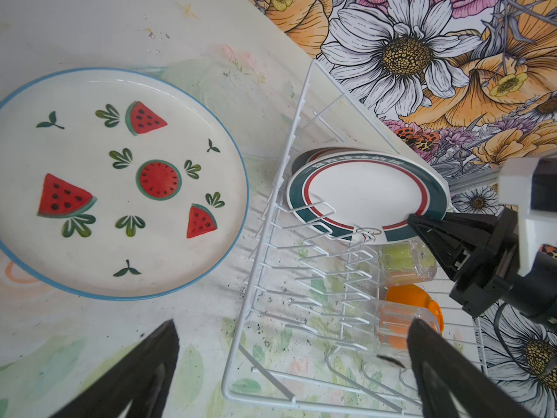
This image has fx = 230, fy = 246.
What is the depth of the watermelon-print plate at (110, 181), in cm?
19.9
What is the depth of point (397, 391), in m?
0.40
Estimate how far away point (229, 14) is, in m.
0.39
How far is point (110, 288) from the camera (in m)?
0.19
